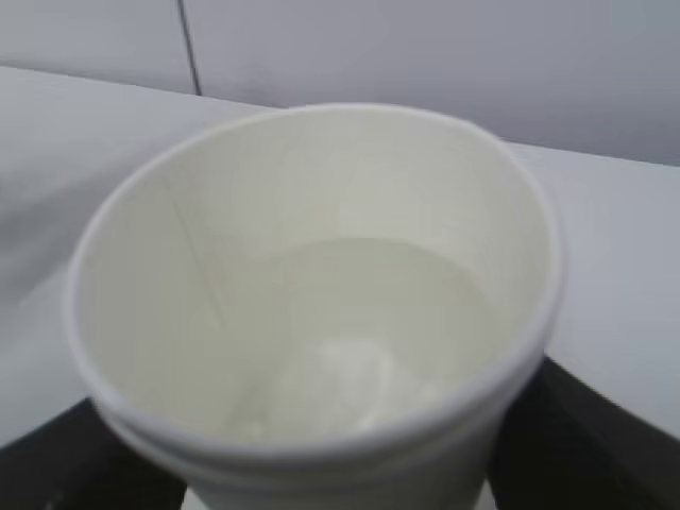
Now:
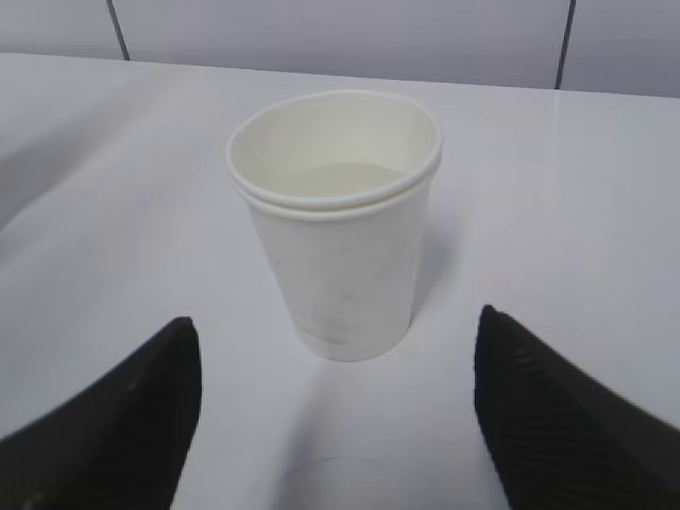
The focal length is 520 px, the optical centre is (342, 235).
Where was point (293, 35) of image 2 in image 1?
[383, 77]
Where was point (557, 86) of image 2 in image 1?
out of view
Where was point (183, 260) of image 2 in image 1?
hidden
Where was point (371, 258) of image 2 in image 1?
out of view
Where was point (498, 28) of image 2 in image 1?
[657, 81]
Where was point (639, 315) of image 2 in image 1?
out of view
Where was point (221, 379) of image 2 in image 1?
out of view
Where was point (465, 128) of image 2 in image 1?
[614, 219]
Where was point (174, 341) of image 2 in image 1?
on the gripper
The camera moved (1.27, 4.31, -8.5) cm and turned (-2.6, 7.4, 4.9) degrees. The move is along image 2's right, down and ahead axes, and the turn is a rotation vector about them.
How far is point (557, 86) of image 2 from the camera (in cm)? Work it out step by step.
Match in image 1: out of view, so can't triangulate
Depth: about 42.3 cm
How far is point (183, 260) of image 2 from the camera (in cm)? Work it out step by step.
Match in image 1: hidden, so can't triangulate
Depth: about 26.9 cm
